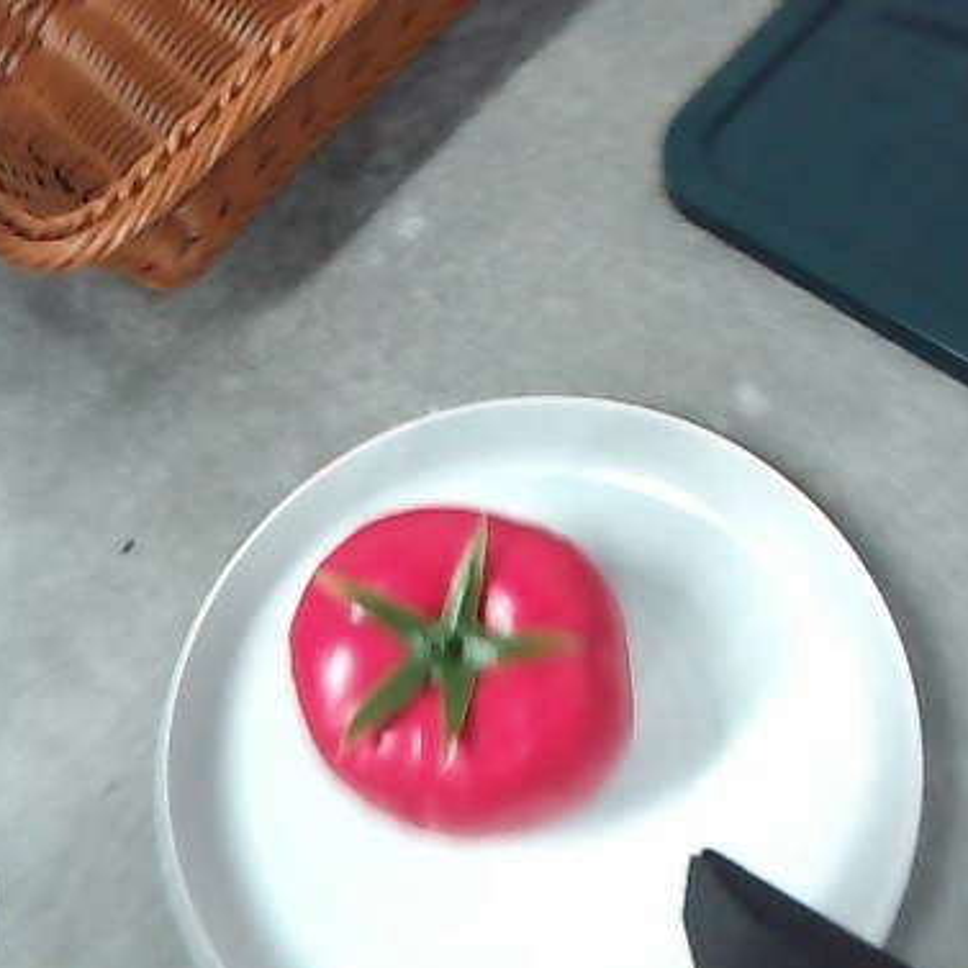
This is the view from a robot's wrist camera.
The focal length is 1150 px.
Query: At what distance from the camera does the tomato appear (inches)?
Result: About 9.8 inches
Query: left or right of the jaws: the tomato
Result: Right
